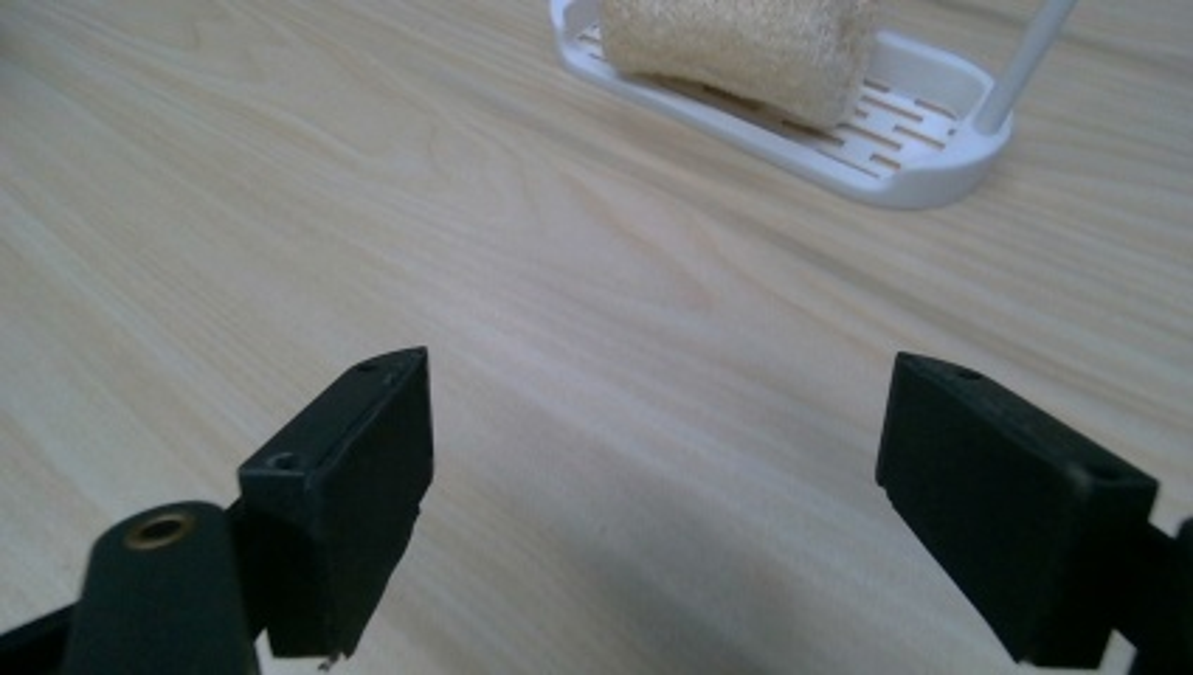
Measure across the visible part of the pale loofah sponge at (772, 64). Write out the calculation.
Real size ≈ 8.1 cm
Edges: (611, 64), (865, 64)
Apparent size = 865 - 611 = 254 px
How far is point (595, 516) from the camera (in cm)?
14.0
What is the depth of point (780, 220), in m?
0.19
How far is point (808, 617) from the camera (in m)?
0.13
